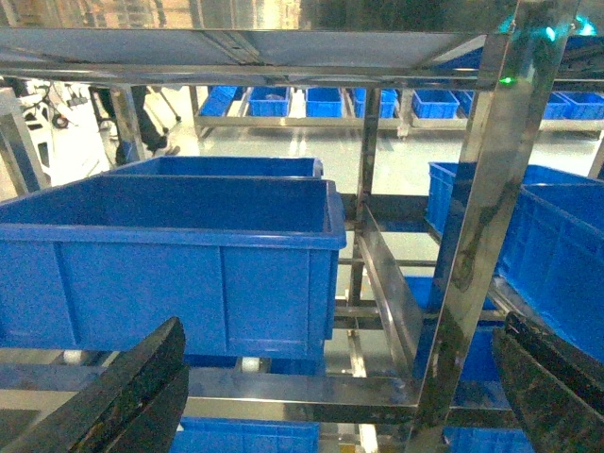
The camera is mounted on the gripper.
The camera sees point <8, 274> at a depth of 44 centimetres.
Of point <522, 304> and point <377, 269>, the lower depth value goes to point <522, 304>.
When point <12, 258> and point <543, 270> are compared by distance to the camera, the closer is point <12, 258>.
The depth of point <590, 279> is 48 centimetres.
